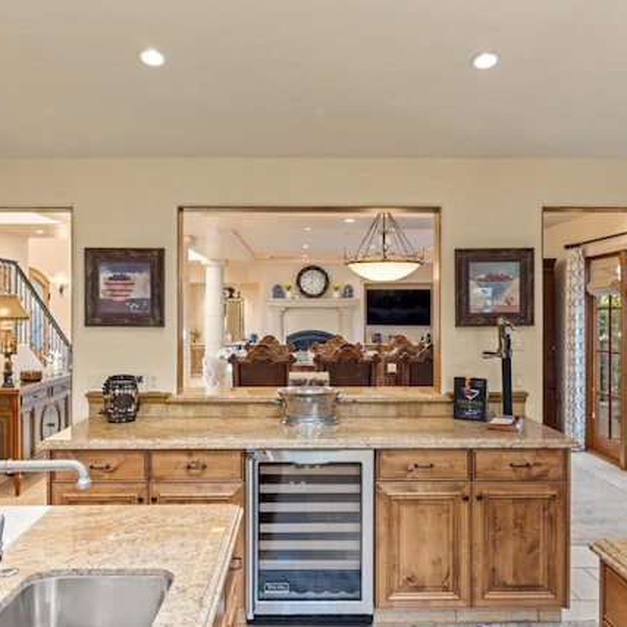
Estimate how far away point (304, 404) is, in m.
3.186
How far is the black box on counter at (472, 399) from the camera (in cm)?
324.6
